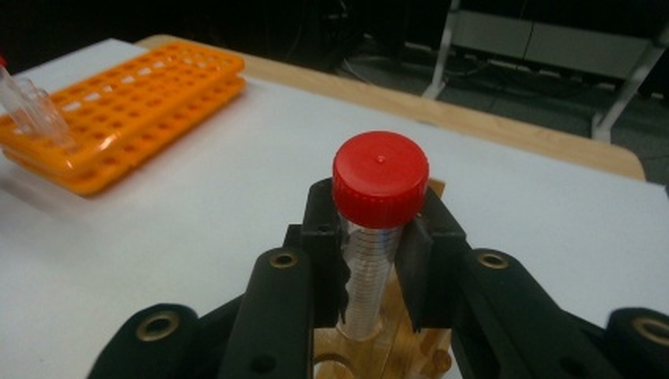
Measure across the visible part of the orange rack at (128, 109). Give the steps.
Actual size ~ 24.2 cm
Edges: (24, 166), (242, 66)
Size in the image = sqrt((242 - 24)**2 + (166 - 66)**2) = 240 px
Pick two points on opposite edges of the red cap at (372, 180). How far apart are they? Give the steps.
Actual size ~ 2.0 cm
Edges: (333, 180), (426, 180)
Size in the image = 426 - 333 = 93 px
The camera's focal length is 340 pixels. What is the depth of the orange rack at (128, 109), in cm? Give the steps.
Depth = focal length * actual size / size in the image = 340 * 24.2 / 240 = 34.3 cm
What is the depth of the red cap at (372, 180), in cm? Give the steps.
Depth = focal length * actual size / size in the image = 340 * 2.0 / 93 = 7.3 cm
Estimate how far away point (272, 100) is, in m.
0.447
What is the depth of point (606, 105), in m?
1.657
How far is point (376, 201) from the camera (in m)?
0.072
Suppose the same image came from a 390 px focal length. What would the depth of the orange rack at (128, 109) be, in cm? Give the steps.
Depth = focal length * actual size / size in the image = 390 * 24.2 / 240 = 39.3 cm
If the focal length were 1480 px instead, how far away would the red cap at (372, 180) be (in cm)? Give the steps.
Depth = focal length * actual size / size in the image = 1480 * 2.0 / 93 = 31.8 cm
